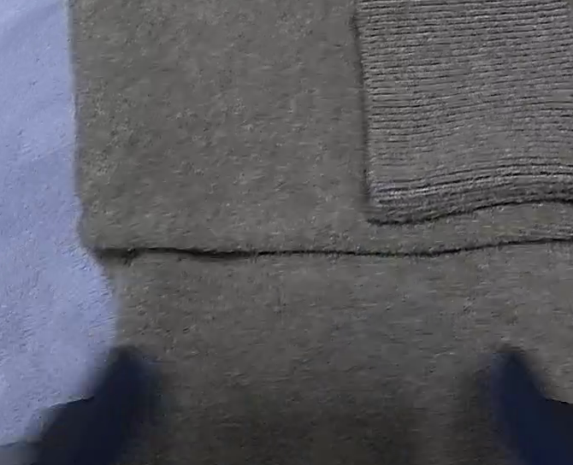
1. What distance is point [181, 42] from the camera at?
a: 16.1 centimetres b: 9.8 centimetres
a
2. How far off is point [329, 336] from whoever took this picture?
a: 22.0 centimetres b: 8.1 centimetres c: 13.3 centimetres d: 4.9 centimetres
c
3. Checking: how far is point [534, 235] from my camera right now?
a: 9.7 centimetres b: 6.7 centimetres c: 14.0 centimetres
c
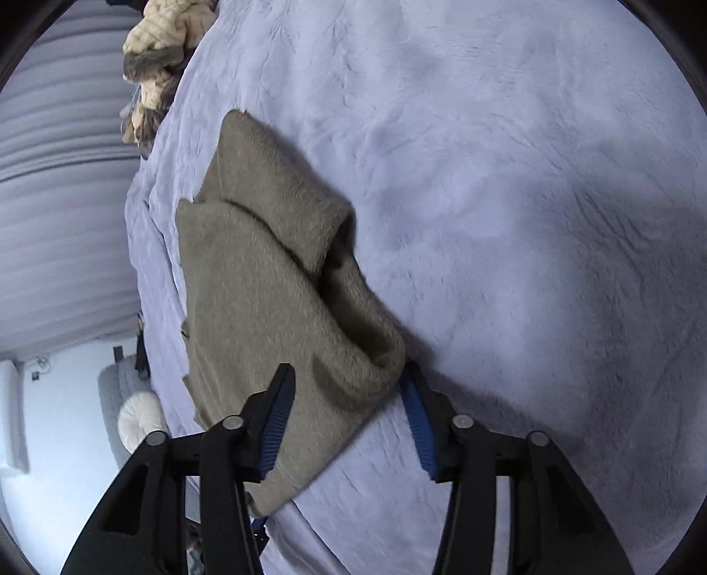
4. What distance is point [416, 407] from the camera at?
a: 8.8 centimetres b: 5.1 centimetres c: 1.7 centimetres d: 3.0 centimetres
a
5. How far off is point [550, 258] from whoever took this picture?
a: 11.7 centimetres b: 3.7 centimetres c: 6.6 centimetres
c
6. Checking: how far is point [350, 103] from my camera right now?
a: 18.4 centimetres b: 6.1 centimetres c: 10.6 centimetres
c
